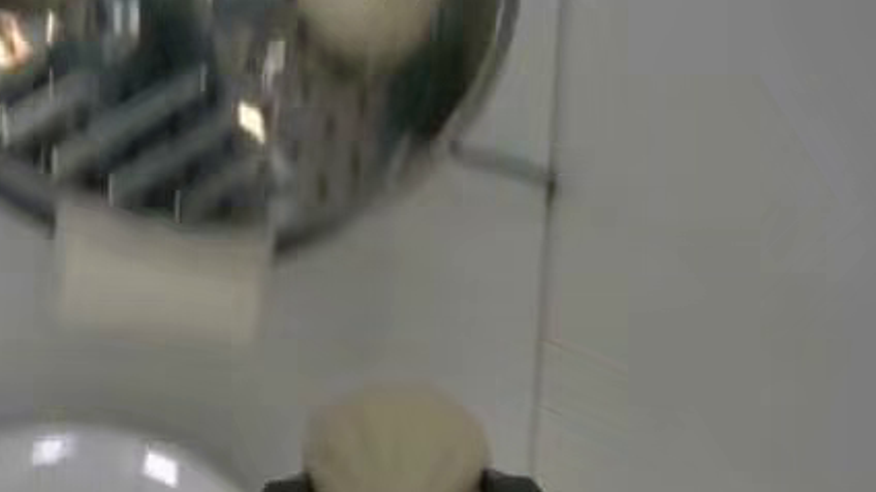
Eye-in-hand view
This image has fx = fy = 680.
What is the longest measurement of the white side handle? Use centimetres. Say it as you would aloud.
Eight centimetres.
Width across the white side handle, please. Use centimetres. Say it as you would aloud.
Five centimetres.
